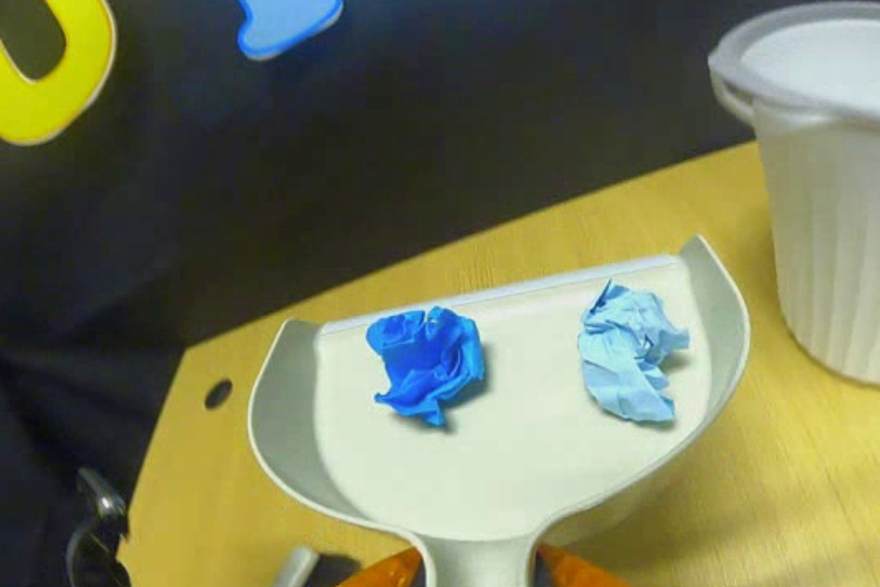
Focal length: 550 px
In the actual world, the pale grey dustpan near (506, 457) is how far from the dark blue paper wad near (424, 357)? Answer in a sentence.
Measured point to point, the pale grey dustpan near (506, 457) and the dark blue paper wad near (424, 357) are 5.2 centimeters apart.
What would you say the width of the dark blue paper wad near (424, 357) is? Answer in a sentence.
The dark blue paper wad near (424, 357) measures 3.7 centimeters across.
